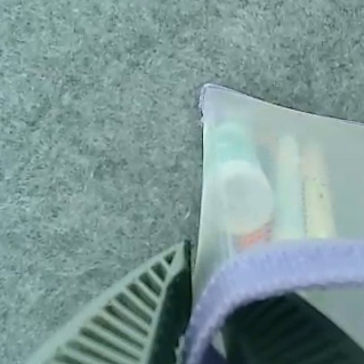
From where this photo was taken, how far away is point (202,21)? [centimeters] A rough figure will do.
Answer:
roughly 29 cm
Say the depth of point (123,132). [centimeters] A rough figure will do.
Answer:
roughly 28 cm
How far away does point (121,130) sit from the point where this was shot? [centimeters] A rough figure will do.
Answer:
roughly 28 cm
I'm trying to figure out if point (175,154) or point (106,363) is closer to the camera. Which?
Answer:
point (106,363)
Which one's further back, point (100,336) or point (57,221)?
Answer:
point (57,221)
